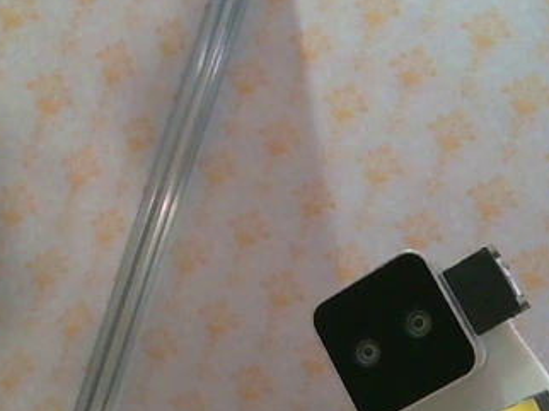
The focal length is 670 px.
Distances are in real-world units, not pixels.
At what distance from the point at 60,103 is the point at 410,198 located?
398 mm

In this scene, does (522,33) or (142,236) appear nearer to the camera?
(522,33)

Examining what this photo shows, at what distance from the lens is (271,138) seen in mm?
886

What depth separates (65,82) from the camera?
2.500ft

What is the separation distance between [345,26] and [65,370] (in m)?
0.560

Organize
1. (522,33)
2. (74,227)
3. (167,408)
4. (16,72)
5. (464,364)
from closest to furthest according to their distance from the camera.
(464,364) → (16,72) → (522,33) → (74,227) → (167,408)

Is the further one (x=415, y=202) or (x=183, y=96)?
(x=183, y=96)

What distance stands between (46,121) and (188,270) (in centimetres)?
25.8

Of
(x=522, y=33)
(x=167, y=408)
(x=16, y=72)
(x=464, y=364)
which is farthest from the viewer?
(x=167, y=408)

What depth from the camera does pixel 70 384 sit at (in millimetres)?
891

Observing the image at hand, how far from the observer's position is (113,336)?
90.6cm

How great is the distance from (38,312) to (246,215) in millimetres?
271

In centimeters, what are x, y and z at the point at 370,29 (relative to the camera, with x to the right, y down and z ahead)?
(12.1, -21.6, 85.2)

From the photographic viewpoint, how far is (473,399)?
0.623 ft

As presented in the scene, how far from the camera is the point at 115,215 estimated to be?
0.882m

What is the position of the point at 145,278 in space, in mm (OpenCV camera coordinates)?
(-166, 98, 909)

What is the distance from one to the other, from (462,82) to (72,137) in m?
0.448

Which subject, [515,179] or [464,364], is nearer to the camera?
[464,364]

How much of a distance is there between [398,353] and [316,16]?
75.1cm

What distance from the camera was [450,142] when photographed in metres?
0.784

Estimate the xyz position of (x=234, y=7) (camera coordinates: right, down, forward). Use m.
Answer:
(-0.048, -0.254, 0.920)

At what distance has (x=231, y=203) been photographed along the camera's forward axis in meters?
0.895

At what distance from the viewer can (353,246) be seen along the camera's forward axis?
81.4 centimetres
